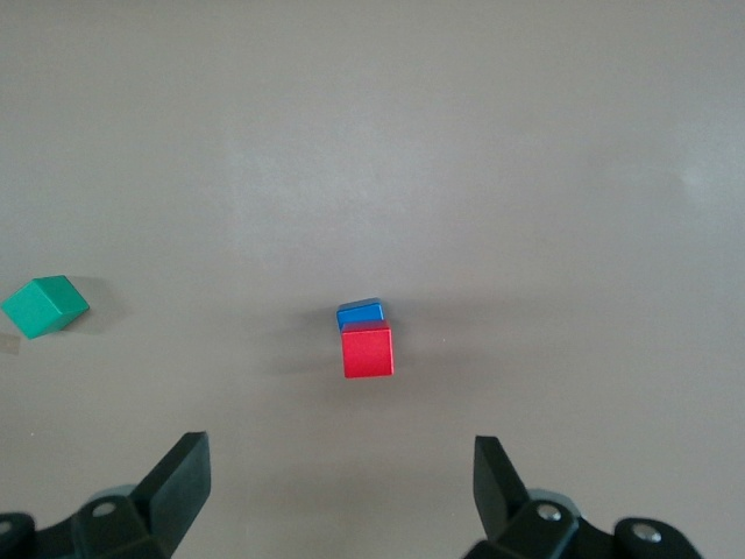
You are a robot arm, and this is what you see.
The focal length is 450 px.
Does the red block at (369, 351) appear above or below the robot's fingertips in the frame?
In the frame, the red block at (369, 351) is above the robot's fingertips.
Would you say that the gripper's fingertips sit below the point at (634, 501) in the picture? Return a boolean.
False.
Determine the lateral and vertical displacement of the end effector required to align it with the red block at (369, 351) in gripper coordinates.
The alignment correction needed for the red block at (369, 351) in the end effector's frame is 0.8 centimetres right and 4.2 centimetres down.
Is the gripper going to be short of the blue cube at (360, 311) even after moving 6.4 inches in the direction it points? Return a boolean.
True
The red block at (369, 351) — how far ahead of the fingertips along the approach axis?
In the gripper's forward direction, the gap from the tips to the red block at (369, 351) measures 28.2 centimetres.
